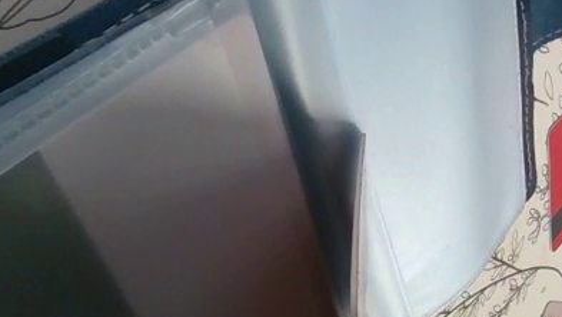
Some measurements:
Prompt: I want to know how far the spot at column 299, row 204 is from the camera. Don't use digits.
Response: eleven centimetres

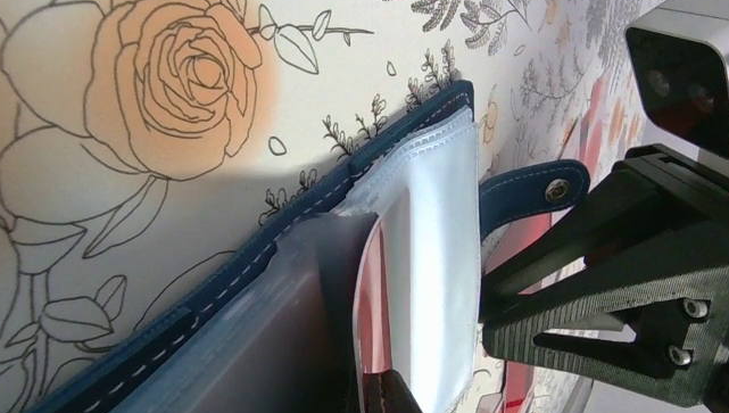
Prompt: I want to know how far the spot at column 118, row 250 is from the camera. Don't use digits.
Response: six centimetres

